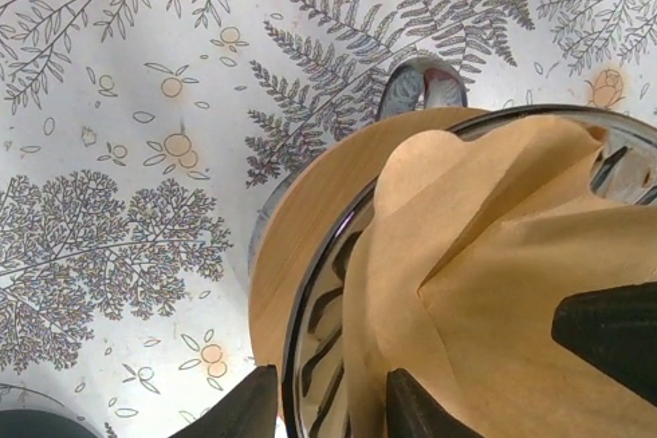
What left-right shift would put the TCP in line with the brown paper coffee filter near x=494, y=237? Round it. 0.04 meters right
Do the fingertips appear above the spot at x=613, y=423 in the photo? yes
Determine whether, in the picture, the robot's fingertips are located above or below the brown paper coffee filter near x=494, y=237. below
